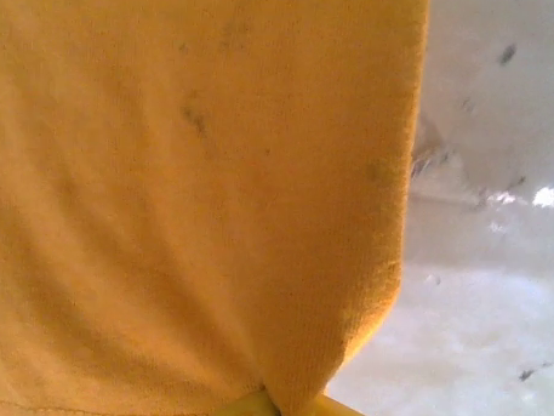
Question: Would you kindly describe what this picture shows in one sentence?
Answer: A piece of orange-yellow fabric with a few dark spots is pinched together at the bottom edge, with a shiny, pale, marked surface to its right.

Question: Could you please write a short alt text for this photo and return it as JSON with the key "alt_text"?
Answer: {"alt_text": "Orange-yellow fabric bunched at the bottom, beside a pale surface with dark marks"}

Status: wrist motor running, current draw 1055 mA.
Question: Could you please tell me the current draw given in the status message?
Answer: The wrist motor's current draw is 1055 mA.

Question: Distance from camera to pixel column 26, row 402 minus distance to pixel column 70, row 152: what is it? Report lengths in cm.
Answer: About 3.4 cm.

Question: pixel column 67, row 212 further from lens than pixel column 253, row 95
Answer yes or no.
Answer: Yes.

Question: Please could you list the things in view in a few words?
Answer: Orange-yellow fabric, yellow gripper tips, pale marked surface

